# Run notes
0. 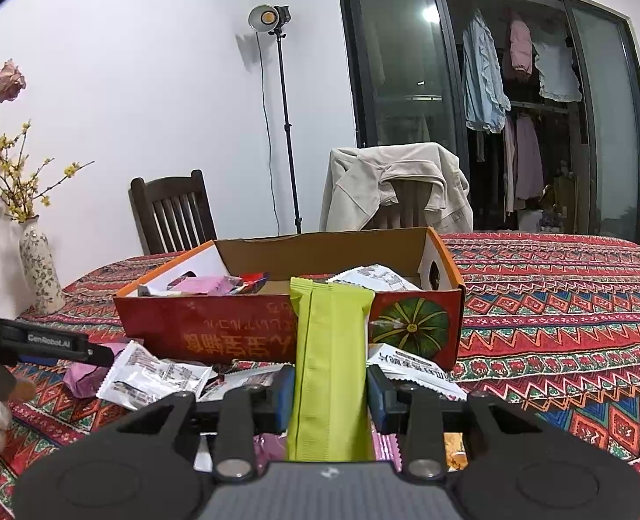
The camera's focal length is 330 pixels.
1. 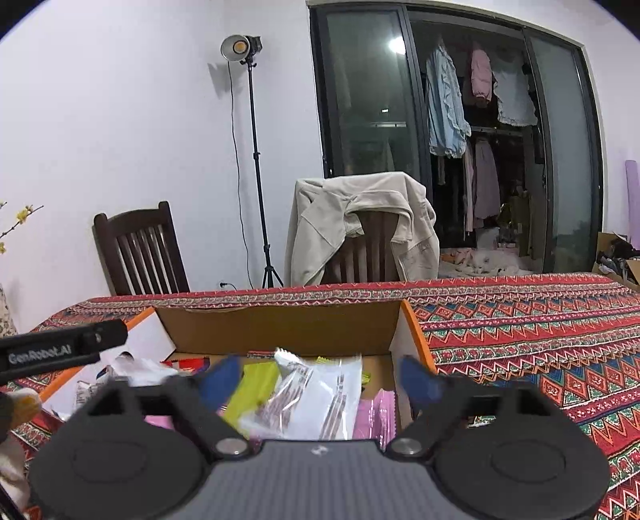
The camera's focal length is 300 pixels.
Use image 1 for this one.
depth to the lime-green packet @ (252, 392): 24.0cm
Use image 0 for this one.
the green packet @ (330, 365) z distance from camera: 12.6cm
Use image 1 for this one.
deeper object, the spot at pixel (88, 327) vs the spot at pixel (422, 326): the spot at pixel (422, 326)
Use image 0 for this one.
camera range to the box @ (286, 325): 24.5cm
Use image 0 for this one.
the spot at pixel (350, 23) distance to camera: 167.9cm
